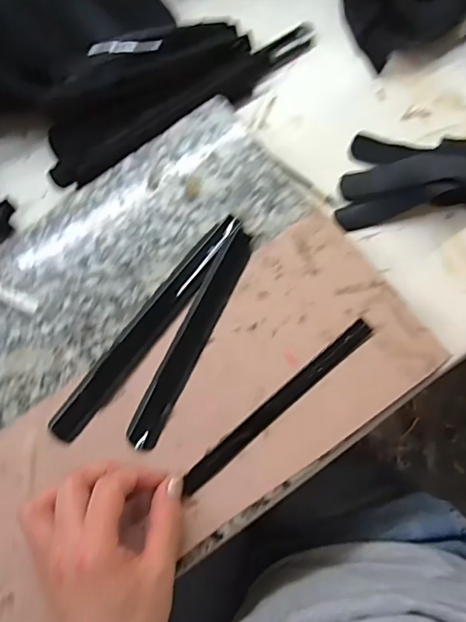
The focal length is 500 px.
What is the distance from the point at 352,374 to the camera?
0.360 m

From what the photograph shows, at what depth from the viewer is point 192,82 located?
0.432 m

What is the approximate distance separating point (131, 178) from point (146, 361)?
150 millimetres

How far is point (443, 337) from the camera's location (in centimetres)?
38.3

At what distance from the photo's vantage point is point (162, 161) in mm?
406

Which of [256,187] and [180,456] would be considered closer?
[180,456]

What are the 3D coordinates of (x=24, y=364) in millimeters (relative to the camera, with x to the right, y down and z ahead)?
(-156, 40, 375)

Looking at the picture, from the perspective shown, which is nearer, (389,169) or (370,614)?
(370,614)

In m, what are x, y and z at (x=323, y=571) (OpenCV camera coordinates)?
(0.073, 0.212, 0.406)

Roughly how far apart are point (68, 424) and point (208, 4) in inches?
15.40

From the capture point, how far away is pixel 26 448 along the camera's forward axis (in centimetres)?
35.7

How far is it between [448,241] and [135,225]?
250 millimetres

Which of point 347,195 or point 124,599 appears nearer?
point 124,599

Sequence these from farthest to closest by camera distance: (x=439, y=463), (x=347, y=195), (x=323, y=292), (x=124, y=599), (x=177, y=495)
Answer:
(x=439, y=463), (x=347, y=195), (x=323, y=292), (x=177, y=495), (x=124, y=599)

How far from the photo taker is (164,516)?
12.55 inches

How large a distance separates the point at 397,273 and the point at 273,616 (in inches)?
10.81

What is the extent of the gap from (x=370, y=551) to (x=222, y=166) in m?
0.341

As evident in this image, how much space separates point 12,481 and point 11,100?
299 millimetres

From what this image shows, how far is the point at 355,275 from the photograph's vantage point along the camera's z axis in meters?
0.372

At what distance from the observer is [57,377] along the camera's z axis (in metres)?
0.371

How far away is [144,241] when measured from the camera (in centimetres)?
39.3

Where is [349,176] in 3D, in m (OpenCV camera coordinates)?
(0.097, -0.113, 0.418)

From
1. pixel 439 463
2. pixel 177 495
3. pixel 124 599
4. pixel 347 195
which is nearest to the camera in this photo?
pixel 124 599
